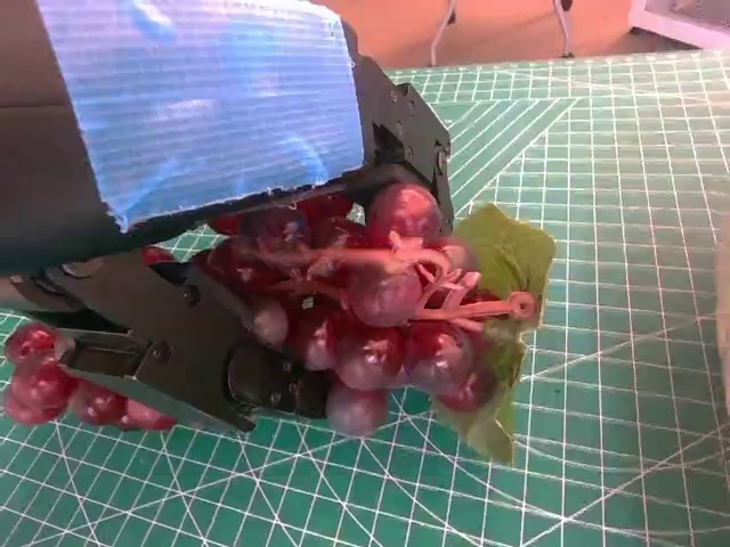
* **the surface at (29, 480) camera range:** 151 millimetres
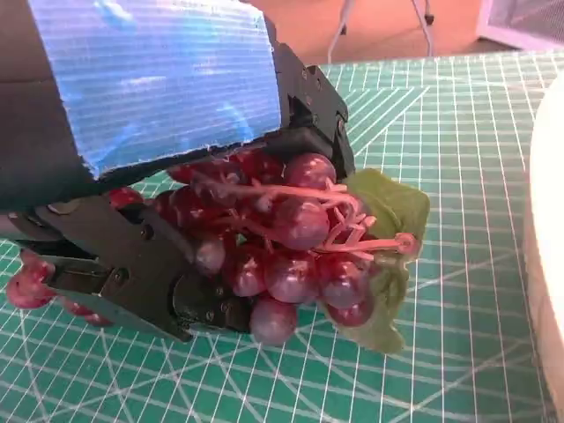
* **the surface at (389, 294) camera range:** 112 millimetres
